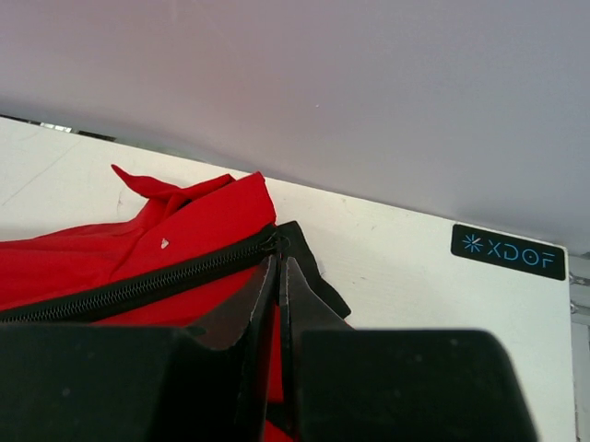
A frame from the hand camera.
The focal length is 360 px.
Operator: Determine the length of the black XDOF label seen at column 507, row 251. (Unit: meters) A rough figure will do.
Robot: Looks like 0.11 meters.
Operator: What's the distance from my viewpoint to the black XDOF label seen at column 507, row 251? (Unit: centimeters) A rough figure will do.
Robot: The depth is 36 centimeters.
